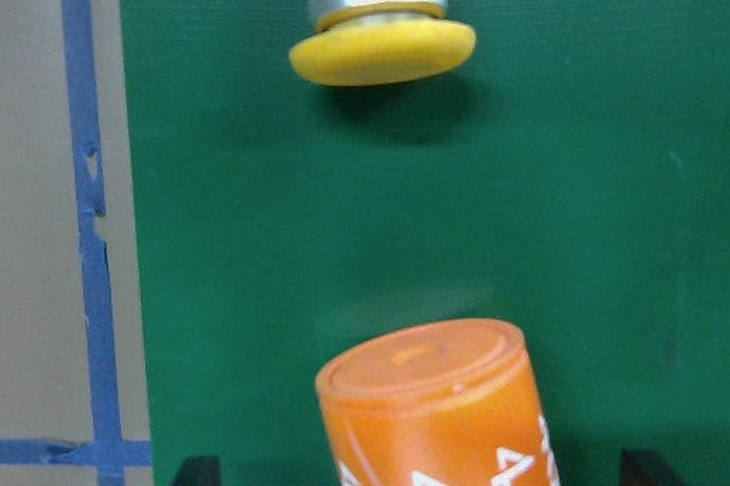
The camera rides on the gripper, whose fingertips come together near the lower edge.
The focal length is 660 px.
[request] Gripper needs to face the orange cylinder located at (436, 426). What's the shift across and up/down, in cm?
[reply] 0.1 cm to the right and 2.6 cm up
